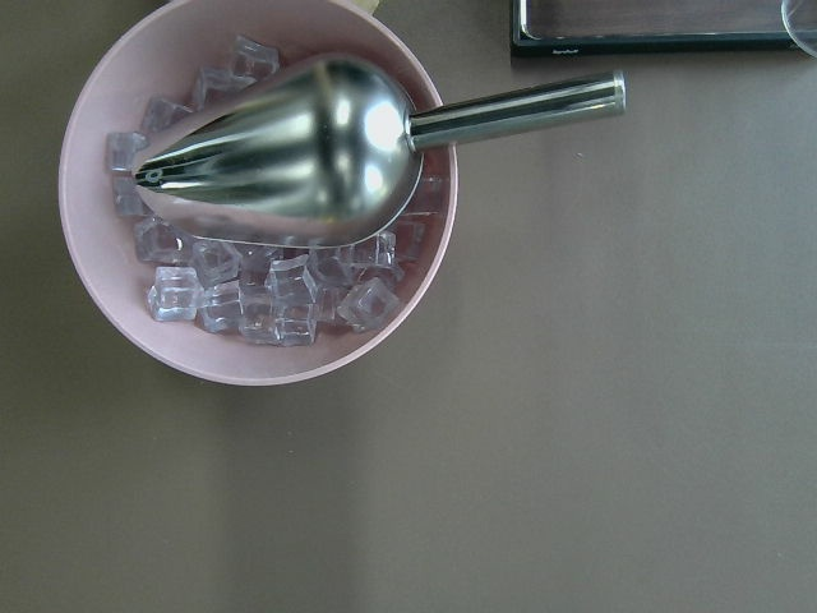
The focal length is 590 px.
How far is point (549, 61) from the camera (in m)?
0.38
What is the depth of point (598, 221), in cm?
38.0
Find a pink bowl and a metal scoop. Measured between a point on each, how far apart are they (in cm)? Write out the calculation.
Pink bowl: pixel (188, 35), depth ≈ 31.3 cm
Metal scoop: pixel (308, 160), depth ≈ 27.7 cm
Gap across the image ≈ 10.3 cm
Depth gap = 31.3 − 27.7 = 3.6 cm
Straight-line distance = √(gap across the image² + depth gap²) = √(10.3² + 3.6²) = 10.9 cm
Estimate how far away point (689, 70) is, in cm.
37.8
